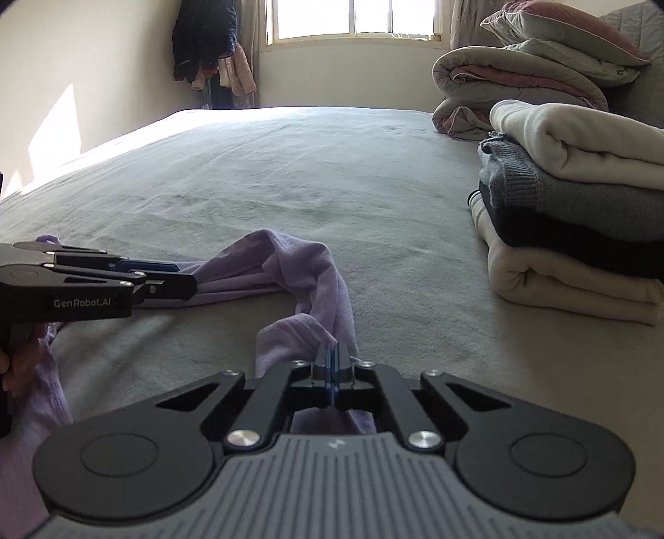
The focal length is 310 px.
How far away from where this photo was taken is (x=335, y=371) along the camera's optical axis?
0.105 metres

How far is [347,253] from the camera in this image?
10.05 inches

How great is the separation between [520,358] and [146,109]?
2.598 metres

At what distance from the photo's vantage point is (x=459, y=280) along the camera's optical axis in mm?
223

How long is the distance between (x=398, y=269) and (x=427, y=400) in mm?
162

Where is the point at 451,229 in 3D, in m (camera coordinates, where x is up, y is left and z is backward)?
(0.046, -0.117, -0.291)

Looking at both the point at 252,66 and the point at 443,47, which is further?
the point at 252,66

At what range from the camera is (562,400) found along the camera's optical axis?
13.2 centimetres

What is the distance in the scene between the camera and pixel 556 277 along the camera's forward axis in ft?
0.594

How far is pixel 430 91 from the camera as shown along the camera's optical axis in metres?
1.890

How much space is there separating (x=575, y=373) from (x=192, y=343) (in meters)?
0.246

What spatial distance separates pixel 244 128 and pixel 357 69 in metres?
1.634

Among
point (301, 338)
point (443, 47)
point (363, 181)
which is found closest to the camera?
point (301, 338)

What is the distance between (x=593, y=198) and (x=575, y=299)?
0.253ft

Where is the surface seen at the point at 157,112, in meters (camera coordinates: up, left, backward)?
(1.277, 1.392, -1.890)

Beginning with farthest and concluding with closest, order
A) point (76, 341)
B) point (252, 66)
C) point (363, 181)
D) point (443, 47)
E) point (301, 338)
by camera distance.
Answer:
point (252, 66), point (443, 47), point (363, 181), point (76, 341), point (301, 338)

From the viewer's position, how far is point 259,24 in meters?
1.860

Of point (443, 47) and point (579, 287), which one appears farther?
point (443, 47)

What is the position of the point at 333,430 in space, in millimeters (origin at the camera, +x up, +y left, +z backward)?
(-67, 0, -121)

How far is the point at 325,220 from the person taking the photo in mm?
308

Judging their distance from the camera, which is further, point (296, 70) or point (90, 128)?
point (296, 70)

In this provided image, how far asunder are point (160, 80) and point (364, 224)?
2.537 meters

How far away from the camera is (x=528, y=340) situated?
0.172 meters
